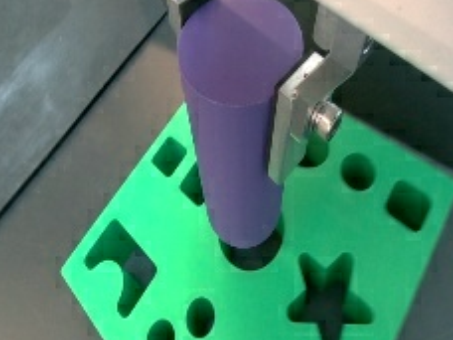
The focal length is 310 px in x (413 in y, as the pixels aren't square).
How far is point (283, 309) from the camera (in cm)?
21.8
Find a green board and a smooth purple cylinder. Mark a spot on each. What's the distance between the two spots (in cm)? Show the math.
Green board: pixel (364, 217), depth ≈ 23.1 cm
Smooth purple cylinder: pixel (235, 52), depth ≈ 12.0 cm
Gap in the image plane ≈ 11.7 cm
Depth gap = 23.1 − 12.0 = 11.1 cm
Distance = √(gap in the image plane² + depth gap²) = √(11.7² + 11.1²) = 16.1 cm
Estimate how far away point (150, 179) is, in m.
0.28
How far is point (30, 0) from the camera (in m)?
0.39
